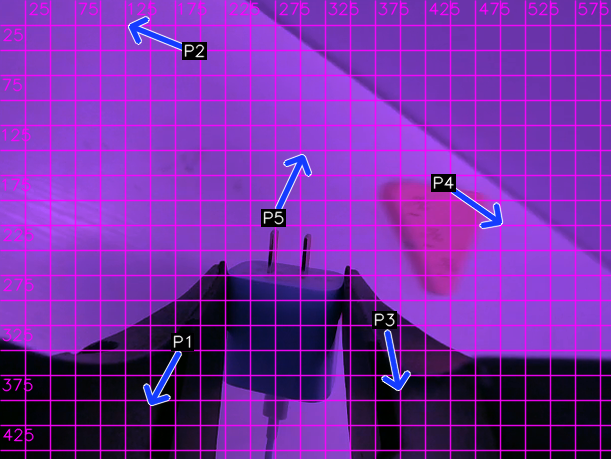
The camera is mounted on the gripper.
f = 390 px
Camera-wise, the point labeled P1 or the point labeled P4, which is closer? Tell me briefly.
The point labeled P1, it seems.
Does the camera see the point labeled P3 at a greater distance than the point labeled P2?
No
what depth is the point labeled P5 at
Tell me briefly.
Depth: 40.9 centimetres.
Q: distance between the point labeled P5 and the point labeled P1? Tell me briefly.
35.7 centimetres or so.
